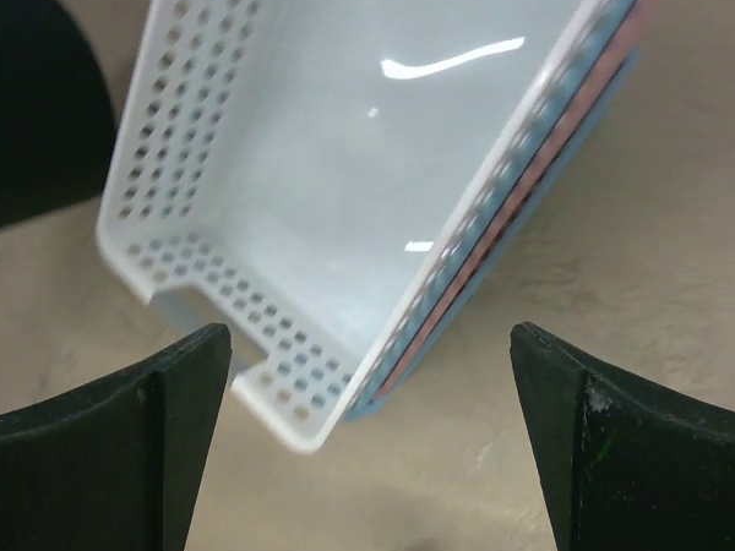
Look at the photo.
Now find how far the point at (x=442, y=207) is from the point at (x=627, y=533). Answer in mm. The distance is about 229 mm.
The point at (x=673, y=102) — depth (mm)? 346 mm.
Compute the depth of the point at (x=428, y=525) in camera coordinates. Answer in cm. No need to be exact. Its depth is about 38 cm.
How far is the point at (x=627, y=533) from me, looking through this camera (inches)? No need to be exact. Around 3 in.
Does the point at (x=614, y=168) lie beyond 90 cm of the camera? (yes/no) no
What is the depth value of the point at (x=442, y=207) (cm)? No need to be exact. Somewhere near 29 cm.
